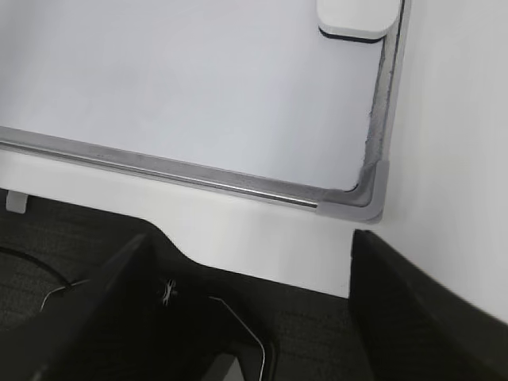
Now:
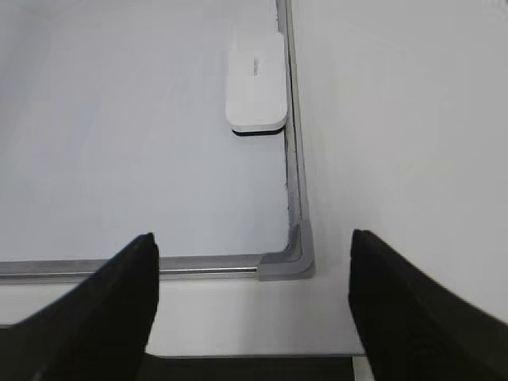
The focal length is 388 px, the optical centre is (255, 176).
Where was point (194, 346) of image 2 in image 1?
[238, 265]
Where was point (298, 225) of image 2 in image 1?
[373, 165]
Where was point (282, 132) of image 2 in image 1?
[380, 43]
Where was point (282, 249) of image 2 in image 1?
[350, 189]
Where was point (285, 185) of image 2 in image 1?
[369, 113]
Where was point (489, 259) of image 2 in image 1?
out of view
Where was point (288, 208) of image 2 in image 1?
[366, 142]
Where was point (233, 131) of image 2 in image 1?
[320, 30]
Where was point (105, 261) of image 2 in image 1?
[160, 159]
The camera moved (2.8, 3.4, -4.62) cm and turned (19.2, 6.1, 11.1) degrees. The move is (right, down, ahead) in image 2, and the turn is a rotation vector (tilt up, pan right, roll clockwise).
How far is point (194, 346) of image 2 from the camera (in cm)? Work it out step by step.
In image 1: (238, 265)
Lens distortion: small
Without the rotation = (238, 265) rotated by (-19.2, -6.1, -11.1) degrees = (225, 427)
Shift in y = 427 - 346 = 81 px
Pixels from centre = 427 - 176 = 251 px
Depth = (focal length * move down - pixels from centre * move ahead) / shift = (388 * 3.4 - 251 * (-4.62)) / 81 = (1319.2 - (-1159.62)) / 81 = 2478.82 / 81 = 30.6 cm
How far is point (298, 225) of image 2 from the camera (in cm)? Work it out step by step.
In image 1: (373, 165)
Lens distortion: small
Without the rotation = (373, 165) rotated by (-19.2, -6.1, -11.1) degrees = (341, 277)
Shift in y = 277 - 225 = 52 px
Pixels from centre = 277 - 176 = 101 px
Depth = (focal length * move down - pixels from centre * move ahead) / shift = (388 * 3.4 - 101 * (-4.62)) / 52 = (1319.2 - (-466.62)) / 52 = 1785.82 / 52 = 34.3 cm
